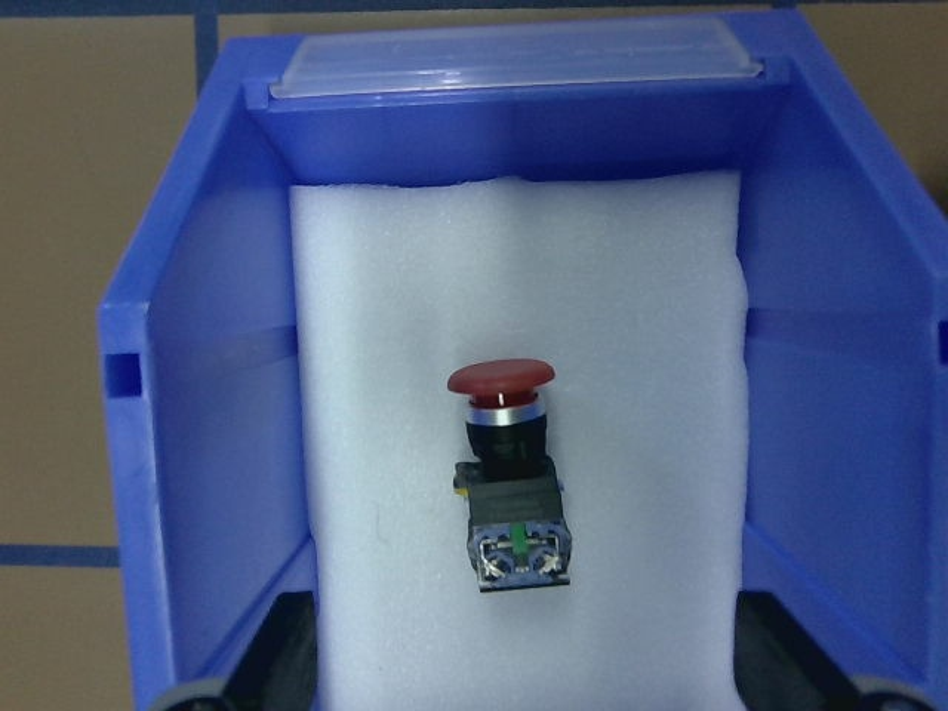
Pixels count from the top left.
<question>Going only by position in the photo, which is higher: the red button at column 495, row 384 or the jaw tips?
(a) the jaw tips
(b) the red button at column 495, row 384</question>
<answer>b</answer>
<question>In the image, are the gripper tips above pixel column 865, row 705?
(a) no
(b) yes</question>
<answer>b</answer>
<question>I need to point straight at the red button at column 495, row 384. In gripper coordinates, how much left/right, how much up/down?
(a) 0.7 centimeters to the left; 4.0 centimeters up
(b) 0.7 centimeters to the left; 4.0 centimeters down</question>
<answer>a</answer>
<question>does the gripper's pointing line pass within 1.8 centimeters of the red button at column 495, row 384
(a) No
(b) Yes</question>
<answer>a</answer>
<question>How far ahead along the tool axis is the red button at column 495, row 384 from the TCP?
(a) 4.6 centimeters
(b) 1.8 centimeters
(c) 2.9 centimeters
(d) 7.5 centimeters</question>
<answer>d</answer>
